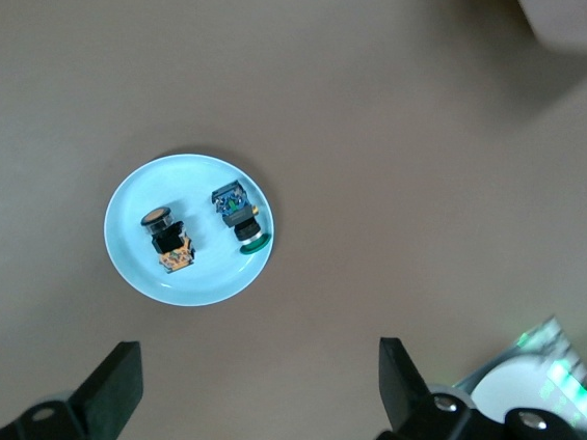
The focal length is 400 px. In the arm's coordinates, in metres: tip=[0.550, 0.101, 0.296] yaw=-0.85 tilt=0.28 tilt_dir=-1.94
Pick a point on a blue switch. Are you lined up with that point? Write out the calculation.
Blue switch: at (237, 214)
Spot straight below the gripper: (241, 161)
Error right in the picture ~ -0.007 m
Error up in the picture ~ -0.049 m
Picture right, in the arm's axes = (cos(yaw), sin(yaw)) = (cos(-0.85), sin(-0.85)) = (0.660, -0.751)
Picture up, in the arm's axes = (-sin(yaw), cos(yaw)) = (0.751, 0.660)
Move = error right * picture right + error up * picture up = -0.007 * (0.660, -0.751) + (-0.049) * (0.751, 0.660) = (-0.041, -0.027) m
New position = tip + move = (0.550, 0.101) + (-0.041, -0.027) = (0.509, 0.074) m
Length of the move = sqrt((-0.041)**2 + (-0.027)**2) = 0.049 m
Lined up (within 0.02 m)? 0.049 >= 0.02, so no
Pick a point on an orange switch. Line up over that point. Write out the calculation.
Orange switch: at (167, 241)
Spot straight below the gripper: (241, 161)
Error right in the picture ~ -0.084 m
Error up in the picture ~ -0.074 m
Picture right, in the arm's axes = (cos(yaw), sin(yaw)) = (cos(-0.85), sin(-0.85)) = (0.660, -0.751)
Picture up, in the arm's axes = (-sin(yaw), cos(yaw)) = (0.751, 0.660)
Move = error right * picture right + error up * picture up = -0.084 * (0.660, -0.751) + (-0.074) * (0.751, 0.660) = (-0.111, 0.014) m
New position = tip + move = (0.550, 0.101) + (-0.111, 0.014) = (0.439, 0.115) m
Length of the move = sqrt((-0.111)**2 + 0.014**2) = 0.112 m
Already lined up (within 0.02 m)? 0.112 >= 0.02, so no
